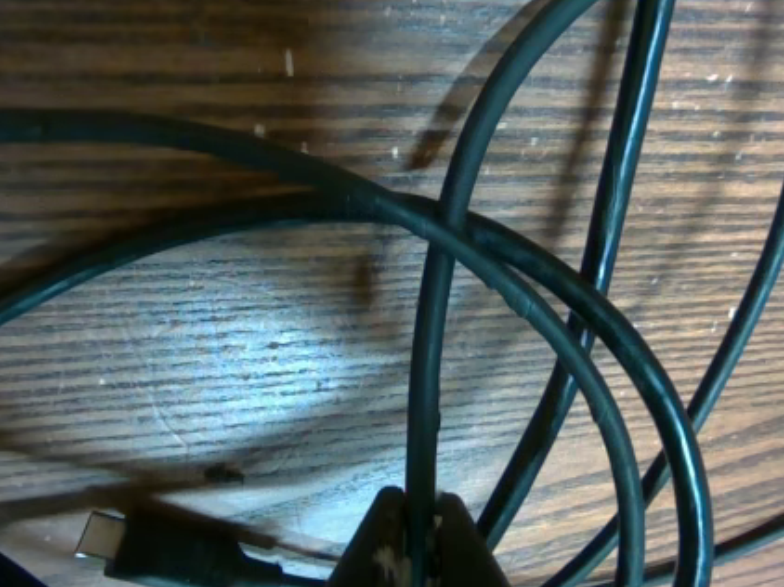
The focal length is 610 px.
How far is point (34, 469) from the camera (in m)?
0.110
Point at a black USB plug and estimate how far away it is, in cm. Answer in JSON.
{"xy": [169, 550], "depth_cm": 11.9}
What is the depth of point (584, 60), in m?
0.092
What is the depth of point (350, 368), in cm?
11.3
